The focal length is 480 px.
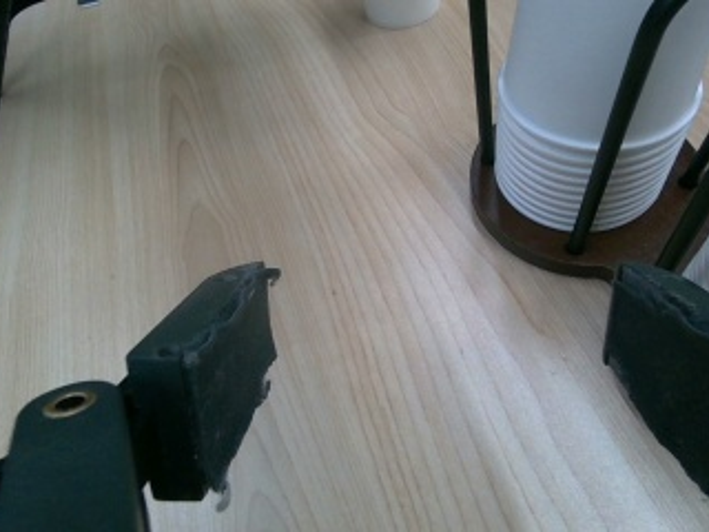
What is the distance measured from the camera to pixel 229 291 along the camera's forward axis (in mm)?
90

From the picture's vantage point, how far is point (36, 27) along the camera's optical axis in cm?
43.4

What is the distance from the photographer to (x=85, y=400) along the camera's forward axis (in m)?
0.070

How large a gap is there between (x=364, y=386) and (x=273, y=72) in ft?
0.763

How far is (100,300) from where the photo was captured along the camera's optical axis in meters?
0.253

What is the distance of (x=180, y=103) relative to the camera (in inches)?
13.07

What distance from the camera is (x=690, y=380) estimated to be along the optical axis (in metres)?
0.067

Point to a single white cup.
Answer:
(402,9)

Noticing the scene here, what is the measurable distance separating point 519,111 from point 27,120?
34.4 centimetres

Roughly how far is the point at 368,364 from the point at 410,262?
0.053 meters

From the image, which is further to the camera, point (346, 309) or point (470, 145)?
point (470, 145)

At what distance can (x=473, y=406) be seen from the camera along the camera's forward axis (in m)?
0.183

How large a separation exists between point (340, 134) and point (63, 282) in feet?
0.550

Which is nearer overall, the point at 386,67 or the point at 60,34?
the point at 386,67

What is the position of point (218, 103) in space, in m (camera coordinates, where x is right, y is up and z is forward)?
(-0.088, 0.107, 0.324)

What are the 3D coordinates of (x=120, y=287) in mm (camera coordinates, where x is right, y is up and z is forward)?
(-117, -11, 255)

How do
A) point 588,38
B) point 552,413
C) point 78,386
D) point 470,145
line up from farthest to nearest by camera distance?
point 470,145 > point 552,413 > point 588,38 > point 78,386

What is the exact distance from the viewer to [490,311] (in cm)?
20.3
